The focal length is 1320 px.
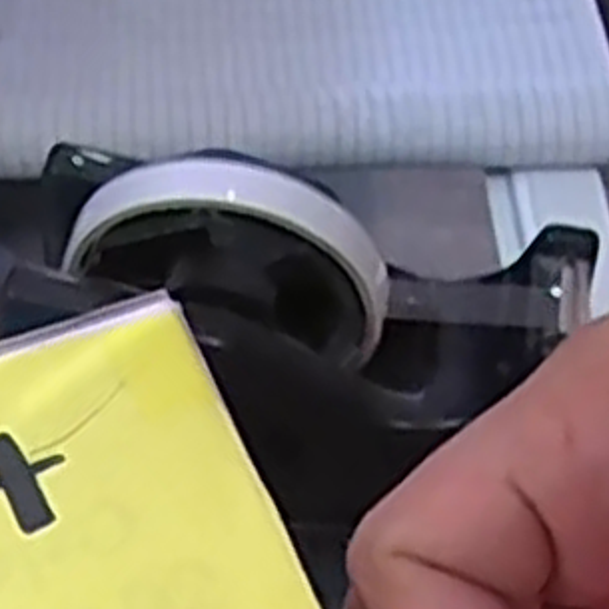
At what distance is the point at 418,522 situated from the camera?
0.181 meters

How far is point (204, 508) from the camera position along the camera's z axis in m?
0.183

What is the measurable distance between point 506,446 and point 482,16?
1.071ft

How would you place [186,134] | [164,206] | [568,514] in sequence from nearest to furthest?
[568,514]
[164,206]
[186,134]

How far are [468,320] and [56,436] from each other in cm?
16.9

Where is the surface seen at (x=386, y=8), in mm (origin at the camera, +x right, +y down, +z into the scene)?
(29, -105, 479)

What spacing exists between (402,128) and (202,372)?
254 millimetres

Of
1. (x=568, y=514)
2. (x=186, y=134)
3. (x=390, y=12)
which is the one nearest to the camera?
(x=568, y=514)

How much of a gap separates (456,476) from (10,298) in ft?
0.553

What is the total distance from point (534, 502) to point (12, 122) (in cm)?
29.7

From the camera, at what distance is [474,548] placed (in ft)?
0.586

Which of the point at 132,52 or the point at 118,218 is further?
the point at 132,52

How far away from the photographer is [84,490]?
18.5 cm

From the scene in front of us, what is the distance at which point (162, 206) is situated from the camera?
12.27 inches

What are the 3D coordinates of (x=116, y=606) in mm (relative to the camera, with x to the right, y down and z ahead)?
(-25, 40, 174)

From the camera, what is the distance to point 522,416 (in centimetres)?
18.1

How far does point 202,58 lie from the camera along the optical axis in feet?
1.503

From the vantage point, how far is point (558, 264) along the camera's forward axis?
0.340 metres

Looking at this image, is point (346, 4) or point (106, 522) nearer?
point (106, 522)

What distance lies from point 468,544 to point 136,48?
31.8 cm

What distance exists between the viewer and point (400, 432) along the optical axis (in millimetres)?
335

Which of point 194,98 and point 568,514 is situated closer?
point 568,514

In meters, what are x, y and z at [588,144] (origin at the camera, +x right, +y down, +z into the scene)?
(0.094, -0.053, 0.448)
